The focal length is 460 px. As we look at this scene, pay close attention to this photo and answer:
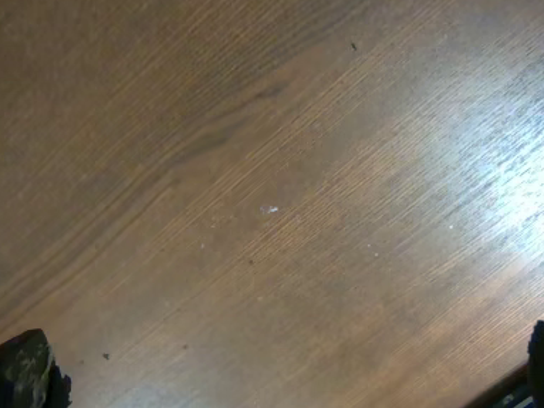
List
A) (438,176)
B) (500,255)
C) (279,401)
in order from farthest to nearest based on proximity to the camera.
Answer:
(279,401) → (500,255) → (438,176)

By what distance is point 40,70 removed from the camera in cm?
28.9

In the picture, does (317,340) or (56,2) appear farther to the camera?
(317,340)

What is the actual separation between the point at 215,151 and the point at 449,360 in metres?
0.258

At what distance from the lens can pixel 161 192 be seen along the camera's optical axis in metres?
0.322

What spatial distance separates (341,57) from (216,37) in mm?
82

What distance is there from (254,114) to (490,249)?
0.678 ft

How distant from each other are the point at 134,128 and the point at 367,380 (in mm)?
272

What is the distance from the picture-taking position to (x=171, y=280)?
345 millimetres

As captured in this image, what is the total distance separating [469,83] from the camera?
0.308 metres

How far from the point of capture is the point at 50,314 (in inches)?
13.75

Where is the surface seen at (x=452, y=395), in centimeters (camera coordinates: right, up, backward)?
(15.4, -16.4, -39.7)

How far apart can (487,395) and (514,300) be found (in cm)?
9.4

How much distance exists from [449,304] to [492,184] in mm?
102

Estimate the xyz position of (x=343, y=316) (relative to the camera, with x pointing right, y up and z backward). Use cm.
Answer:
(5.6, -8.8, -36.4)

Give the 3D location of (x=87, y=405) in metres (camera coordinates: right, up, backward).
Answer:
(-0.150, -0.164, -0.379)

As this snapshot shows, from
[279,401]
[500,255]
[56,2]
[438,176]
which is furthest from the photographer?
[279,401]

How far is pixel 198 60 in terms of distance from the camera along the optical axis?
29.3cm

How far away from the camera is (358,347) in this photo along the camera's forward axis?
375 mm

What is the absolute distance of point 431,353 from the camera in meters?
0.381

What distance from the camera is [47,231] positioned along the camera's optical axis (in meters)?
0.327

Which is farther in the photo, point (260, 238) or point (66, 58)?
point (260, 238)
